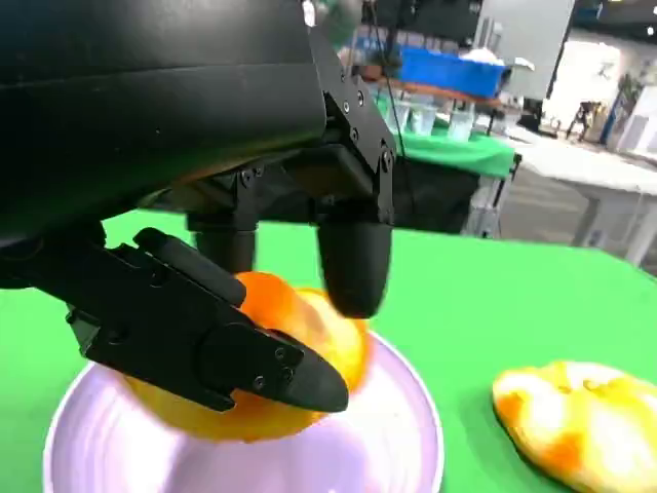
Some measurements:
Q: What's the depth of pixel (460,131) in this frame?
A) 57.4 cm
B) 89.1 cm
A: B)
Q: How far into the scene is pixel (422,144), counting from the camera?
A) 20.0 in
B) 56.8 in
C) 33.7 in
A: C)
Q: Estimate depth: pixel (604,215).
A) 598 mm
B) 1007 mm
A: B)
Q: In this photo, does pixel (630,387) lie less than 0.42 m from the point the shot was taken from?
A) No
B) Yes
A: B)
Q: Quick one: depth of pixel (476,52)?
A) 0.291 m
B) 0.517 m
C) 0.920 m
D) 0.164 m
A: C)
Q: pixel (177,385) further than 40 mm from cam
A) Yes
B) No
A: A)
